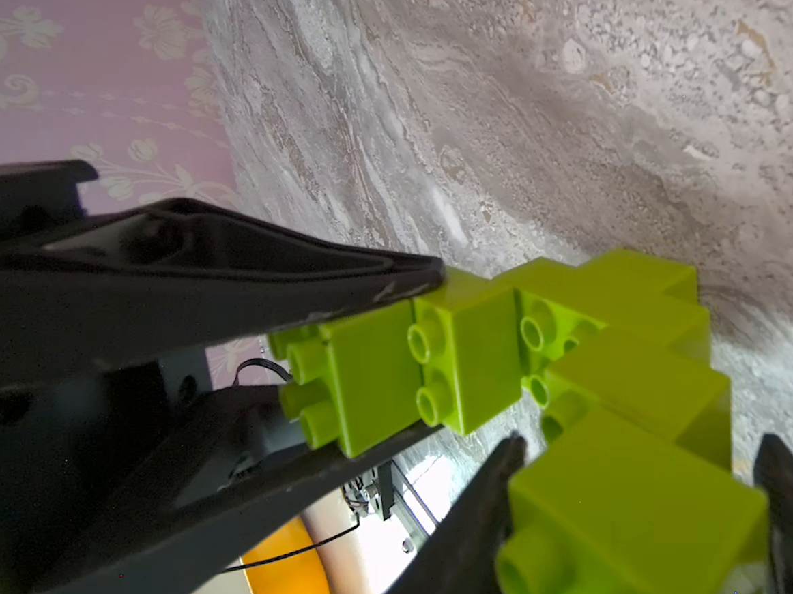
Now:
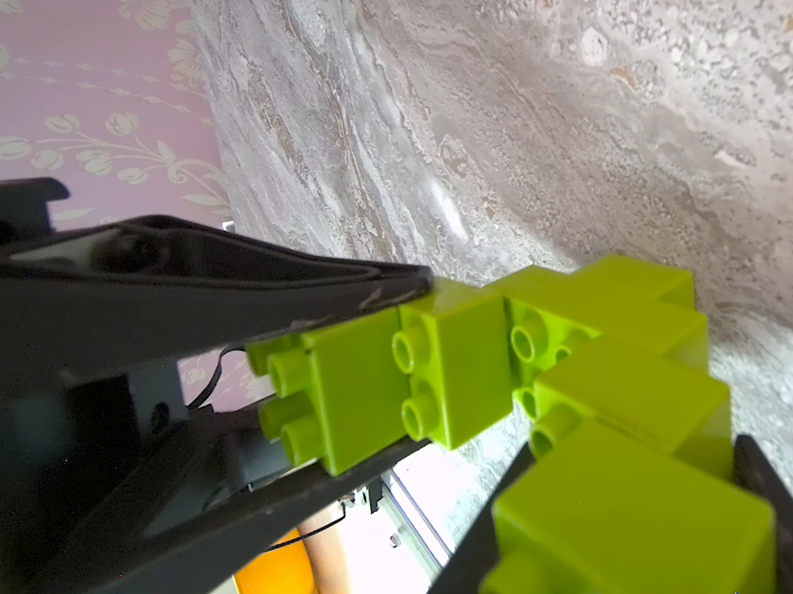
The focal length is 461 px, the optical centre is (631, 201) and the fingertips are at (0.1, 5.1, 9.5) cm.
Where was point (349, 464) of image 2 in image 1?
[364, 447]
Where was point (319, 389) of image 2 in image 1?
[335, 377]
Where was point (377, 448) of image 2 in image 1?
[391, 432]
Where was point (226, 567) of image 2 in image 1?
[251, 538]
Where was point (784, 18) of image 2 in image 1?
[735, 22]
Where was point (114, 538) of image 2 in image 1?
[149, 505]
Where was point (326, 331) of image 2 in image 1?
[342, 322]
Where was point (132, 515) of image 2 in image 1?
[164, 482]
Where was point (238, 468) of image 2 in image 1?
[260, 440]
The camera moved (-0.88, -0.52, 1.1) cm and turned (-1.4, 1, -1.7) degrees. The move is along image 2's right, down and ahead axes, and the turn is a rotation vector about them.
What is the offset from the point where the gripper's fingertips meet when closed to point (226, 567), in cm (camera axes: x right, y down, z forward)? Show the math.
In image 1: (251, 538)
Lens distortion: small
With the camera's turn undone = (251, 538) rotated by (1.4, -1, 1.7) degrees = (234, 514)
Shift in y = 514 - 567 = -53 px
Pixels from centre = 514 - 201 = 313 px
Depth = (focal length * move down - pixels from centre * move ahead) / shift = (461 * (-0.52) - 313 * 1.1) / (-53) = (-239.72 - 344.3) / (-53) = -584.02 / (-53) = 11.0 cm
Right of the camera ~ -9.7 cm
Down from the camera ~ 8.2 cm
From the fingertips = (right, down, depth) - fingertips = (-9.7, 8.2, 11.0) - (0.1, 5.1, 9.5) = (-9.8, 3.1, 1.5) cm
If I closed now, would that point be between the fingertips? no
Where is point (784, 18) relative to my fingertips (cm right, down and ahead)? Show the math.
In image 1: (735, 22)
Lens distortion: small
With the camera's turn undone = (735, 22) rotated by (1.4, -1, 1.7) degrees = (733, 13)
Shift in x = 733 - 784 = -51 px
Pixels from centre = 733 - 631 = 102 px
Depth = (focal length * move right - pixels from centre * move ahead) / shift = (461 * (-0.88) - 102 * 1.1) / (-51) = (-405.68 - 112.2) / (-51) = -517.88 / (-51) = 10.2 cm
Right of the camera ~ 3.4 cm
Down from the camera ~ -3.8 cm
From the fingertips = (right, down, depth) - fingertips = (3.4, -3.8, 10.2) - (0.1, 5.1, 9.5) = (3.3, -8.9, 0.7) cm
If I closed now, would that point be between the fingertips? no
